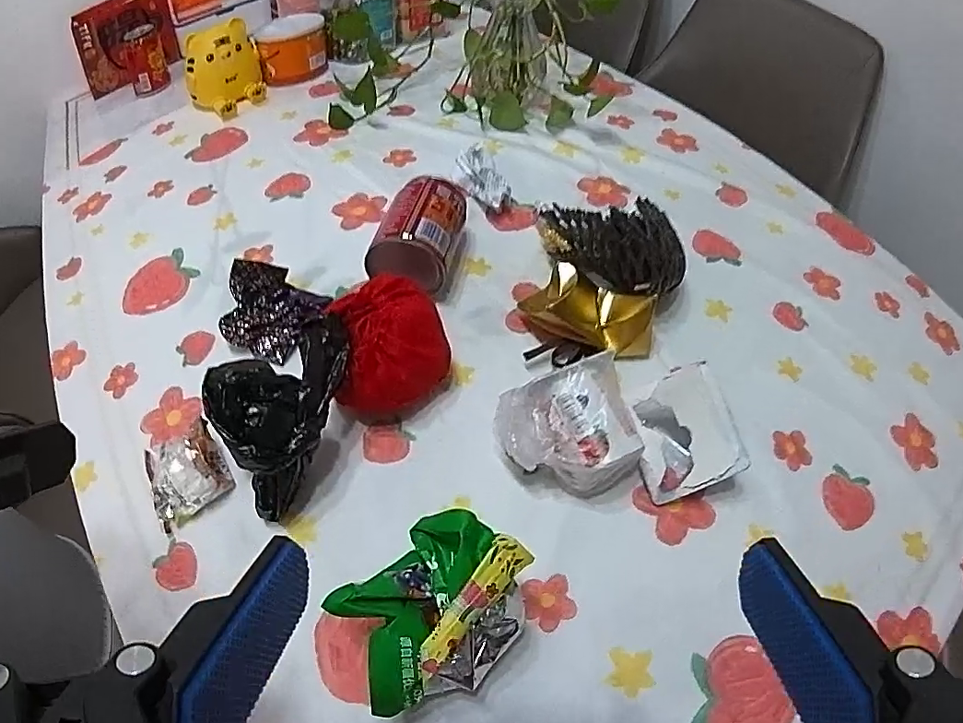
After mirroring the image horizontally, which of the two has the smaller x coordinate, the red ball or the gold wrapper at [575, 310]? the gold wrapper
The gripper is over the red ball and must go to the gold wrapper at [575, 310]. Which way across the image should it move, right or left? right
